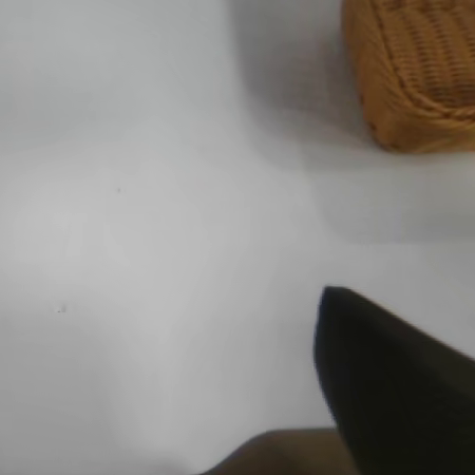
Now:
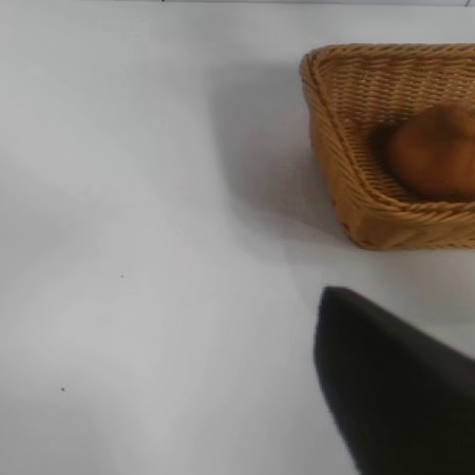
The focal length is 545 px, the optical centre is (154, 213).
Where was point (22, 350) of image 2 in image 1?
[13, 265]
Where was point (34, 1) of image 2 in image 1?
out of view
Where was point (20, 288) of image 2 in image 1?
[9, 196]
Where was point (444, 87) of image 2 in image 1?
out of view
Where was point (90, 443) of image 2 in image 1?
[87, 363]
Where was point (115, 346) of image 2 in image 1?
[113, 261]
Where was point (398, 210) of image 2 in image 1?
[440, 117]
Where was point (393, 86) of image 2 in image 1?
out of view
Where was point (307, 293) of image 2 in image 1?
[323, 204]
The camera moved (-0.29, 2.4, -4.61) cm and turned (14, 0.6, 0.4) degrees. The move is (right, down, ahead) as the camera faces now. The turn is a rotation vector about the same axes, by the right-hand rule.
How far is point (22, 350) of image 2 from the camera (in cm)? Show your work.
Same point in image 1: (13, 265)
Lens distortion: small
With the camera's turn undone = (13, 265) rotated by (-14, -0.6, -0.4) degrees = (0, 407)
Parallax in y = 407 − 350 = 57 px
Pixels from centre = 407 − 213 = 194 px
Depth = (focal length × move down − pixels from centre × move ahead) ÷ parallax = (545 × 2.4 − 194 × (-4.61)) ÷ 57 = (1308 − (-894.34)) ÷ 57 = 2202.34 ÷ 57 = 38.6 cm
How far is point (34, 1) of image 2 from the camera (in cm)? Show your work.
Same point in image 1: out of view, so can't triangulate
Depth by eye ≈ 65.9 cm
